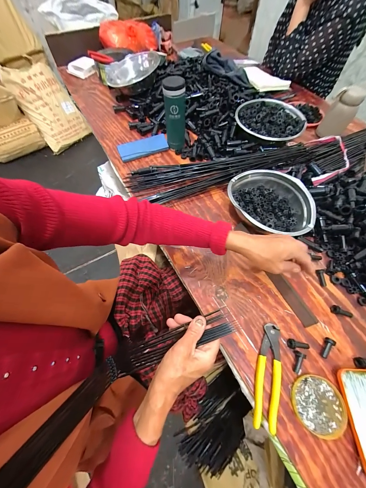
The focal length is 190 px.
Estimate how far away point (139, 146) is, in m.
0.633
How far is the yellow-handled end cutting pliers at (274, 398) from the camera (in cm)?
34.4
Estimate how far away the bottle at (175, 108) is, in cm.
58.2
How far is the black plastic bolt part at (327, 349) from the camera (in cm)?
36.1
